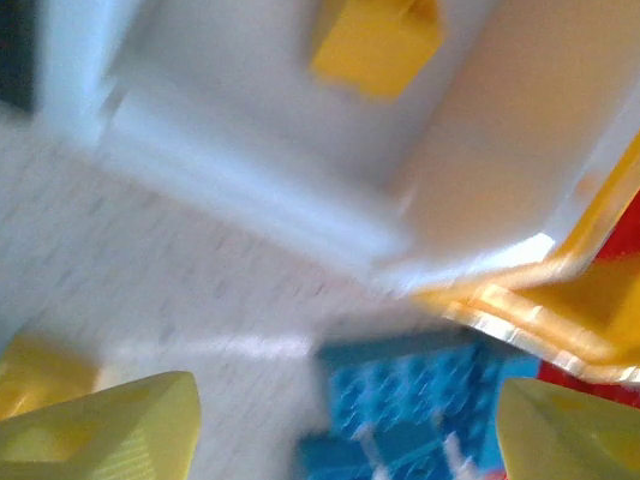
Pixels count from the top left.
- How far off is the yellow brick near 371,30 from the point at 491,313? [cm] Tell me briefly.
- The Euclidean distance from the point at 491,313 to the yellow brick near 371,30 measures 11 cm.
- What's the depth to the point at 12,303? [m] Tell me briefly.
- Measured from the camera, the point at 12,303 is 0.17 m away.
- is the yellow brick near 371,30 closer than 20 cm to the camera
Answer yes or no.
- yes
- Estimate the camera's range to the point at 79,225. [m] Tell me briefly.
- The point at 79,225 sits 0.16 m from the camera.
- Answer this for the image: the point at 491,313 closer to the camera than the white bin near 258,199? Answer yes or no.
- no
